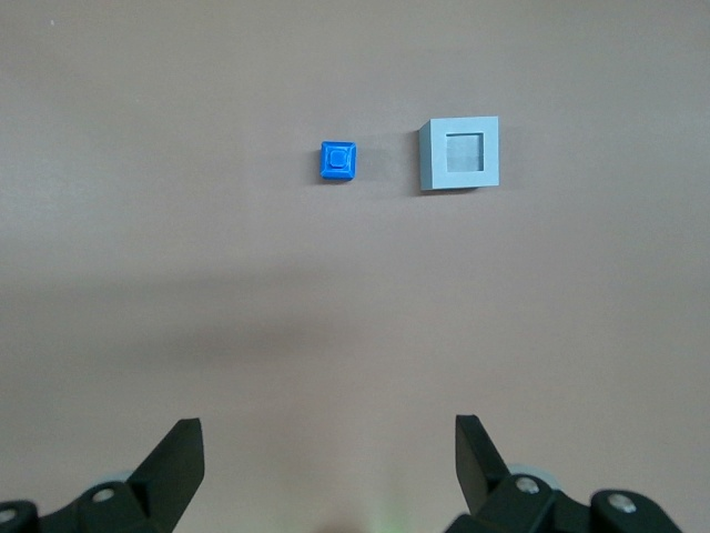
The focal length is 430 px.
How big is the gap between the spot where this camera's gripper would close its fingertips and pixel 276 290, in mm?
513

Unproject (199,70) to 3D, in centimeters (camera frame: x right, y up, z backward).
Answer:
(-23.0, 28.1, -60.6)

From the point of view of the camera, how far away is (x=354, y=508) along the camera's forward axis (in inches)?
27.96

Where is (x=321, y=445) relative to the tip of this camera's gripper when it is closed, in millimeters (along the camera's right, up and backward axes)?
(-53, -237, -537)

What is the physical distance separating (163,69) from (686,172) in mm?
805

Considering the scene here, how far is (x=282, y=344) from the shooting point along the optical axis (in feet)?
2.18

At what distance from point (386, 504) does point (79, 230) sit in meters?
0.65

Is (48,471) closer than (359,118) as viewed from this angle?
No

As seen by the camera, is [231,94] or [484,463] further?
[231,94]

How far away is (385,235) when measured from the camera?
652 mm

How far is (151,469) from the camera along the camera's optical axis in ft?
0.39

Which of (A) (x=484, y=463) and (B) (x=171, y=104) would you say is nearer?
(A) (x=484, y=463)

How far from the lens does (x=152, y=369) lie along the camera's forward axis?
2.167 feet

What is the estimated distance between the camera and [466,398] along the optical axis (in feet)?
2.28

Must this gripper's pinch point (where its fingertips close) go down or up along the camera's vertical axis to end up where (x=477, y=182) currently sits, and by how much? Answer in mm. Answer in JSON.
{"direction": "up", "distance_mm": 166}

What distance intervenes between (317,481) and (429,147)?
55.4 cm

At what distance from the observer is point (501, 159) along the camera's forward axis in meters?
0.65

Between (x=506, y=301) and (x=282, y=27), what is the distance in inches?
20.80

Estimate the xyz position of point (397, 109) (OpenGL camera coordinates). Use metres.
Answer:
(0.056, 0.233, -0.628)

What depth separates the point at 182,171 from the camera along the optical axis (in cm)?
62.4

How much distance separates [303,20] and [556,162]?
429 mm

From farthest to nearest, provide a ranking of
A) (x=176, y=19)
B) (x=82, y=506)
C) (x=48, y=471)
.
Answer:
(x=48, y=471)
(x=176, y=19)
(x=82, y=506)

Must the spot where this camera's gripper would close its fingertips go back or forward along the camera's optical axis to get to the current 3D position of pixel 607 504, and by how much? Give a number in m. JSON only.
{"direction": "back", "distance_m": 0.067}

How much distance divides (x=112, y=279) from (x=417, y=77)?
545mm

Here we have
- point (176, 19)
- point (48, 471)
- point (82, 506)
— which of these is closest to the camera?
point (82, 506)

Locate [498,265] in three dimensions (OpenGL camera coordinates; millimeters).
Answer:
(217, 2, -668)

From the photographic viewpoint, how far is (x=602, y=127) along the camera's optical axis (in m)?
0.65
